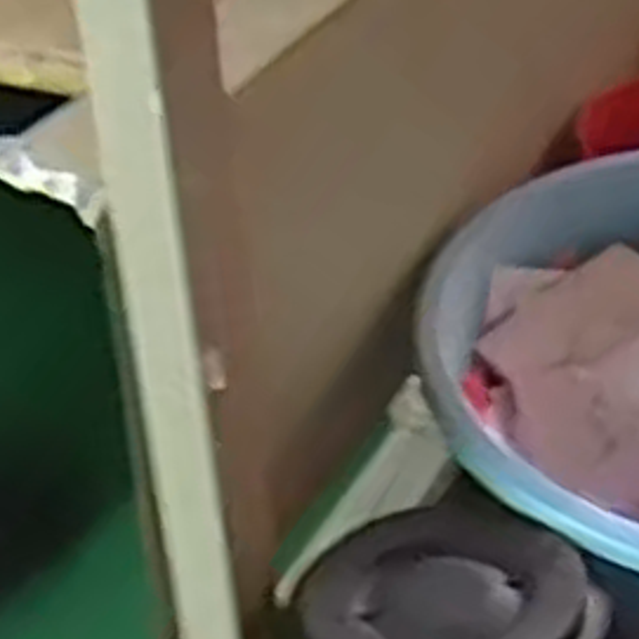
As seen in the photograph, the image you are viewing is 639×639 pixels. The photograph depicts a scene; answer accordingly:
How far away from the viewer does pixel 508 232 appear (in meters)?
0.873

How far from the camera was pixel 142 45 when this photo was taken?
517 mm

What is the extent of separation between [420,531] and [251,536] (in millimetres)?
80

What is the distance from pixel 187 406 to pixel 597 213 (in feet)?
1.231

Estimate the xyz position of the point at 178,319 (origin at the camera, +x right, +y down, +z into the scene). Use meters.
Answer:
(-0.053, 0.000, 0.581)

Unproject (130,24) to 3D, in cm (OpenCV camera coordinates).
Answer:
(-6.1, -9.6, 51.2)

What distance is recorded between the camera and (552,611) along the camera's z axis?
2.135ft

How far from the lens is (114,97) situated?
0.535 meters

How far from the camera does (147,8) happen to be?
1.661ft

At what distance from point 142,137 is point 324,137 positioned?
46.0cm

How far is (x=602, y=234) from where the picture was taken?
0.901m

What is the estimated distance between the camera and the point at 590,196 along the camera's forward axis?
0.897 metres

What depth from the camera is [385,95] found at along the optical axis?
1.035 metres

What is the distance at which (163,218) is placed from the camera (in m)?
0.558

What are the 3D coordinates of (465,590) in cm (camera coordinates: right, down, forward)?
(6.5, 12.2, 67.0)
